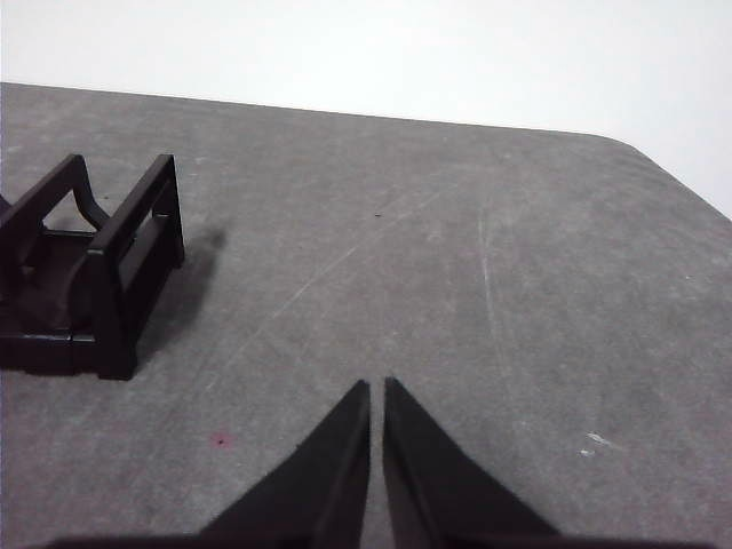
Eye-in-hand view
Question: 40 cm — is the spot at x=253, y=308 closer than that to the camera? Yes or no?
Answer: yes

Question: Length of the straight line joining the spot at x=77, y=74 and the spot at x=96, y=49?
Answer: 4.3 cm

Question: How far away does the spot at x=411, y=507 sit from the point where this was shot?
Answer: 8.5 cm

